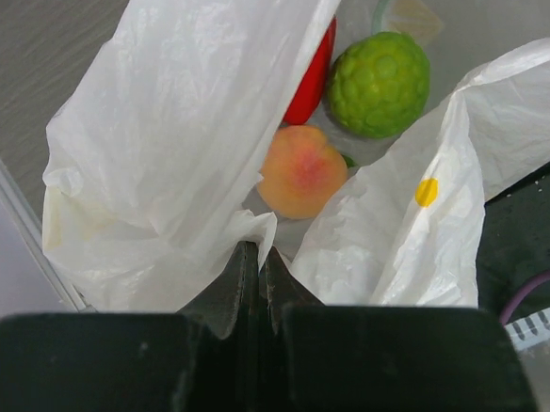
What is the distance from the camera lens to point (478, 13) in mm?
289

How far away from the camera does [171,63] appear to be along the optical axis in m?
0.159

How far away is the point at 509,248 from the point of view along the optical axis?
312mm

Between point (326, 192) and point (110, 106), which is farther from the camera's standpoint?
point (326, 192)

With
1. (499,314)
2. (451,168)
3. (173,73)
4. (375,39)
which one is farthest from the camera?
(499,314)

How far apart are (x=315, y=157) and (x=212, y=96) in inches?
4.61

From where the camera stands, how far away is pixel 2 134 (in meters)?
0.365

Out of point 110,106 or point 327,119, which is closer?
point 110,106

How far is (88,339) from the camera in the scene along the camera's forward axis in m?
0.032

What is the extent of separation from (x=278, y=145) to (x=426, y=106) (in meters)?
0.132

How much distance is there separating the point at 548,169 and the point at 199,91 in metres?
0.292

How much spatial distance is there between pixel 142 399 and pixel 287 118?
0.897ft

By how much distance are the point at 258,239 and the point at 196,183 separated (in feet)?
0.136

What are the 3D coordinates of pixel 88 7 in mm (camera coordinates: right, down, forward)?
(-172, -183, 331)

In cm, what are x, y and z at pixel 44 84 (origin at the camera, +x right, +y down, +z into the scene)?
(-22.4, -11.9, 34.9)

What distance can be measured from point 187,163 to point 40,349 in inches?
5.48

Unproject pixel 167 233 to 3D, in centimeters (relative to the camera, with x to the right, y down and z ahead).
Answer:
(-4.8, 1.2, 16.5)

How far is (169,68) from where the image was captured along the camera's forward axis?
15.9 cm

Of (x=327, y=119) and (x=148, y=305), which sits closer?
(x=148, y=305)

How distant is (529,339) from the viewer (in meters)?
0.320

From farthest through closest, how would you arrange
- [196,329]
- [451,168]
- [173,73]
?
1. [173,73]
2. [451,168]
3. [196,329]

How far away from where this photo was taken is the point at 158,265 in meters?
0.165

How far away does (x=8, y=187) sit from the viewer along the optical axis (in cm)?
38.5
